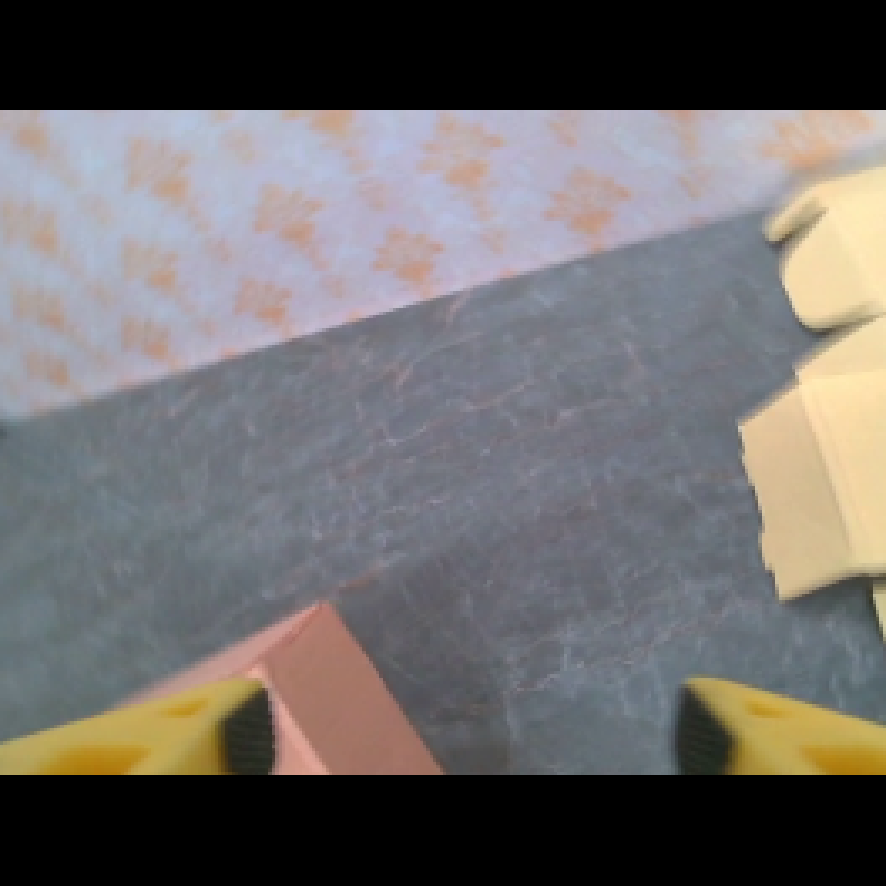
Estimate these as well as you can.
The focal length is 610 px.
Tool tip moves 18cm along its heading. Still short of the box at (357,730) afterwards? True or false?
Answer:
false
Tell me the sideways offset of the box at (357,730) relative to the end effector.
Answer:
3.8cm left
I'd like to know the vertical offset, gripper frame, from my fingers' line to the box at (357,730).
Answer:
9.0cm down
